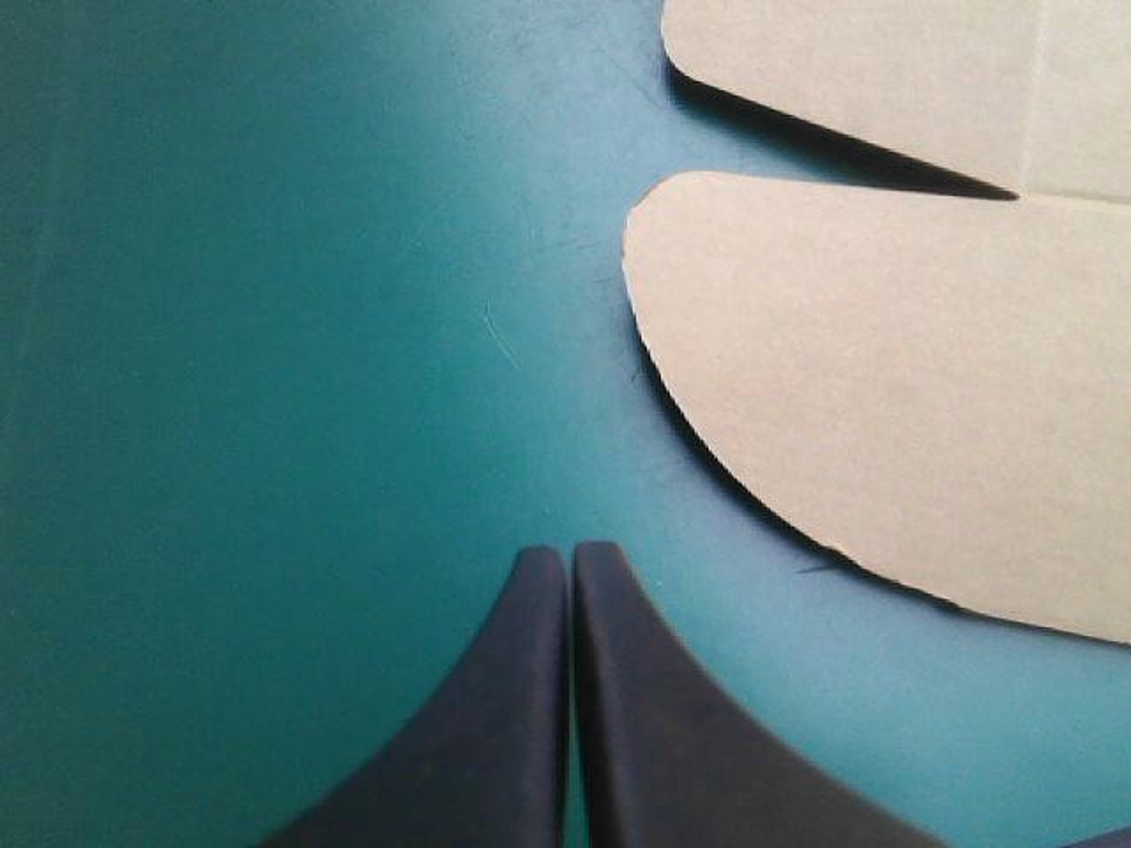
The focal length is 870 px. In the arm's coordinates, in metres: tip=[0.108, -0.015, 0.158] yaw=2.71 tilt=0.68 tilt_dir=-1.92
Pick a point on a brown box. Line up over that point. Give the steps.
Brown box: pixel (919, 73)
Going straight down, the gripper lands at: (595, 631)
Gap right in the image ≈ 0.088 m
Gap up in the image ≈ 0.134 m
Image right, in the arm's axes = (cos(yaw), sin(yaw)) = (cos(2.71), sin(2.71)) = (-0.908, 0.418)
Image up, in the arm's axes = (-sin(yaw), cos(yaw)) = (-0.418, -0.908)
Move = gap right × image right + gap up × image up = 0.088 × (-0.908, 0.418) + 0.134 × (-0.418, -0.908) = (-0.136, -0.085) m
Target = tip + move = (0.108, -0.015) + (-0.136, -0.085) = (-0.028, -0.100) m
Distance to move = √((-0.136)² + (-0.085)²) = 0.160 m
Lined up before moving (within 0.02 m)? 0.160 ≥ 0.02, so no
